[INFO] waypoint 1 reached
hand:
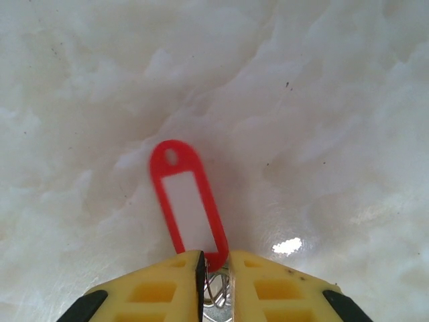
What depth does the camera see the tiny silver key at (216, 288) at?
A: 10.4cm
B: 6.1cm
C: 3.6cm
A: 10.4cm
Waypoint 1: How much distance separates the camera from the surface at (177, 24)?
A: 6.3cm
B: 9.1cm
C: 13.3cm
B: 9.1cm
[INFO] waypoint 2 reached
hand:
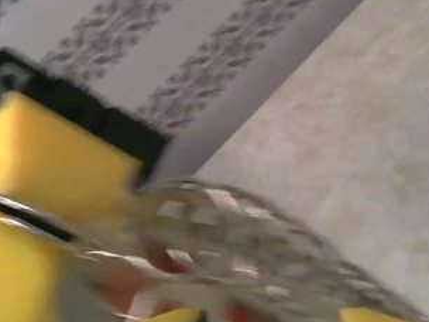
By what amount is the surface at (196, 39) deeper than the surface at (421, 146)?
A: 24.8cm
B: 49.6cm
A: 24.8cm
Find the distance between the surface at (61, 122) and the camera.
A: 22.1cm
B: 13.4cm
B: 13.4cm
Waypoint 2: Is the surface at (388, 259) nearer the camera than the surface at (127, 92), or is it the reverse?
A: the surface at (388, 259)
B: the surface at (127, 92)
A: the surface at (388, 259)
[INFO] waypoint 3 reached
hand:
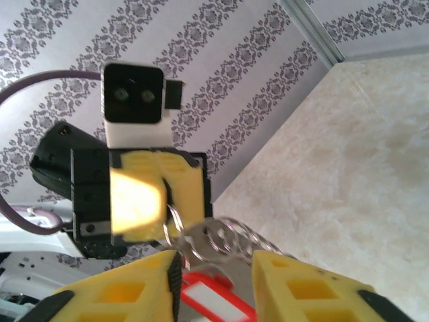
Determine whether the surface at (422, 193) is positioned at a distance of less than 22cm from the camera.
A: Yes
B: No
B: No
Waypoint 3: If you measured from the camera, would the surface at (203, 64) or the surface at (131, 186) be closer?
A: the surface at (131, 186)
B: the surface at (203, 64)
A: the surface at (131, 186)
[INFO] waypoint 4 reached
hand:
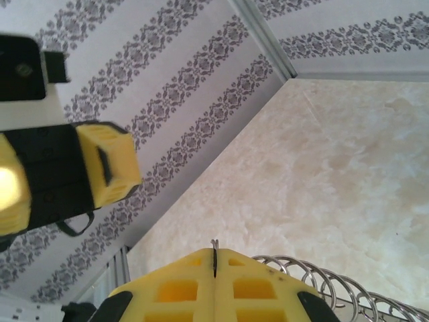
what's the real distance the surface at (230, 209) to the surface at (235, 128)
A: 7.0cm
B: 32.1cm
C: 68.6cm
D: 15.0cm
B: 32.1cm
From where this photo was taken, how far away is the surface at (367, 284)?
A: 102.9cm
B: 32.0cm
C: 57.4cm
B: 32.0cm
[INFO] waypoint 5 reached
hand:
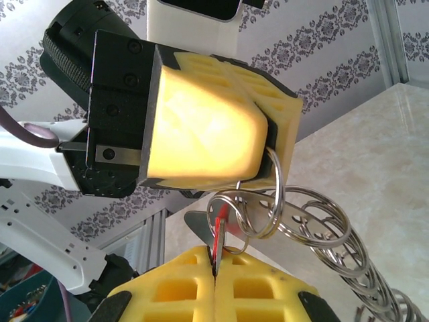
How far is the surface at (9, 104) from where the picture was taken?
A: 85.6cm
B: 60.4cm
B: 60.4cm
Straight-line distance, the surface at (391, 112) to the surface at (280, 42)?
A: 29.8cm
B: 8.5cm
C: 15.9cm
A: 29.8cm
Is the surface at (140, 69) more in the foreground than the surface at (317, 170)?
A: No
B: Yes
B: Yes
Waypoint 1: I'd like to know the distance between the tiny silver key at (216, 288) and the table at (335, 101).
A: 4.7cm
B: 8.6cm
B: 8.6cm
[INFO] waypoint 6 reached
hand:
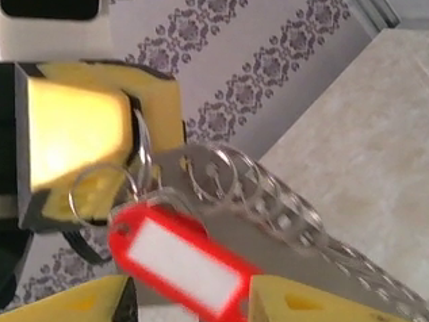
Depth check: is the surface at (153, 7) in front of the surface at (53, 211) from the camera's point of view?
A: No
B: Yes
A: No
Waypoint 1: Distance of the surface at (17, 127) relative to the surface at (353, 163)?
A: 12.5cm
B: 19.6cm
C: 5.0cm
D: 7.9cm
A: 12.5cm
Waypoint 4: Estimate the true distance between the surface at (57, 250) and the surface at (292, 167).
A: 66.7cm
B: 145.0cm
A: 66.7cm
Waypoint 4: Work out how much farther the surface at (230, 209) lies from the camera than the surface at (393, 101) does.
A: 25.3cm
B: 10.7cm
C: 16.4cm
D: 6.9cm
B: 10.7cm
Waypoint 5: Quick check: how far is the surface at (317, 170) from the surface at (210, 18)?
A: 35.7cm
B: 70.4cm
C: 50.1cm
C: 50.1cm
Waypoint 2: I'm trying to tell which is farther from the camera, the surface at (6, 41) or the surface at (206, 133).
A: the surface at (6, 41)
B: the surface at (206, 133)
B: the surface at (206, 133)
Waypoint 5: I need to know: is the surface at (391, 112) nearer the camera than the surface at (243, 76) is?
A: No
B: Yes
A: No
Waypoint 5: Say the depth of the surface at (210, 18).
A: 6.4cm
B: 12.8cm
B: 12.8cm
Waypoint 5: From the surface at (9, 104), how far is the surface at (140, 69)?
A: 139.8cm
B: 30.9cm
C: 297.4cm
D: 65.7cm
D: 65.7cm
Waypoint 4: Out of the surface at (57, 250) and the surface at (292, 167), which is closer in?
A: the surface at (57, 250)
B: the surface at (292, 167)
B: the surface at (292, 167)
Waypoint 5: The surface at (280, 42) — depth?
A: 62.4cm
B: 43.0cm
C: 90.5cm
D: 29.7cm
A: 62.4cm
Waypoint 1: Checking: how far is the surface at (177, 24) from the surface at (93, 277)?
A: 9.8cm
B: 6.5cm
A: 9.8cm
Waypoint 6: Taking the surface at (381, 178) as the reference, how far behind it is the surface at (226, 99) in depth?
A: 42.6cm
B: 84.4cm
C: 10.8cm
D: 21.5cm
D: 21.5cm
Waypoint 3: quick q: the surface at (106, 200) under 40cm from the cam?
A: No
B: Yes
B: Yes
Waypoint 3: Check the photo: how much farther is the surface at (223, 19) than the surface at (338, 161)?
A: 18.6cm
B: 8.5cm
A: 18.6cm
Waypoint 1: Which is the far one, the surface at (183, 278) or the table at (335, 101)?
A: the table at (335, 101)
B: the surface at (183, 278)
A: the table at (335, 101)
